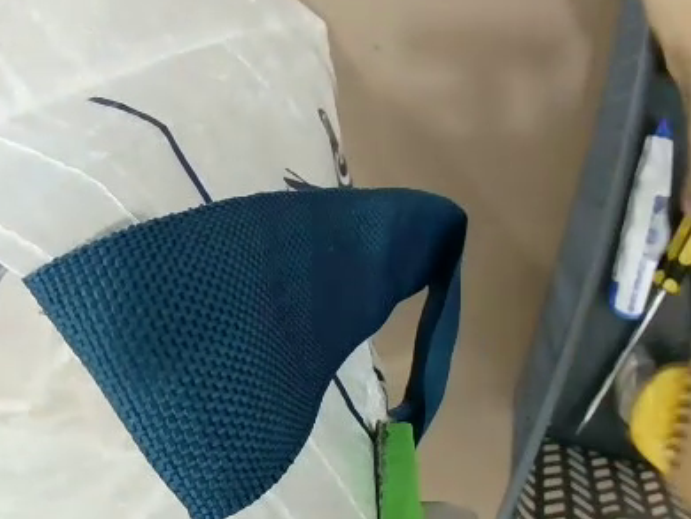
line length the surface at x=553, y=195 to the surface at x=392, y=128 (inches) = 4.2
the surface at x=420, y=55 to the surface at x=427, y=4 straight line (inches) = 1.3
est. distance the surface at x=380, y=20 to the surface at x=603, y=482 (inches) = 12.8
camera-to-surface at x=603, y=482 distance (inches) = 14.7
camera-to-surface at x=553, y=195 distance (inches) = 15.0
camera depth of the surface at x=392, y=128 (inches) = 15.8
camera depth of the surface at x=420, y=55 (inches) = 15.3
